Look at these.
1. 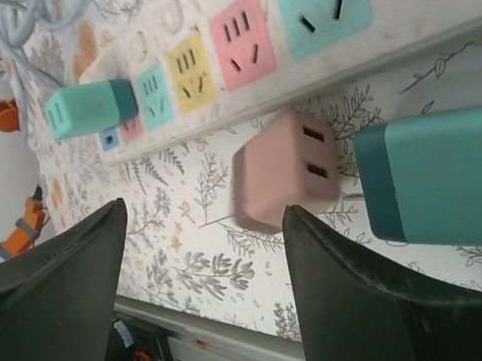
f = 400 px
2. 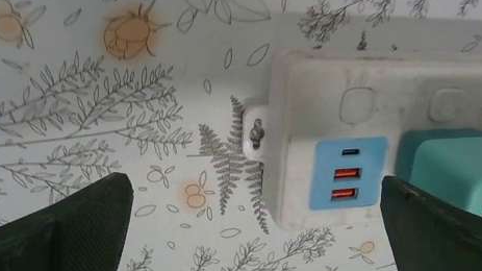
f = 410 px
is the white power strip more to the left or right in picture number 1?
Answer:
right
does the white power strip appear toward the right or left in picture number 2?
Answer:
right
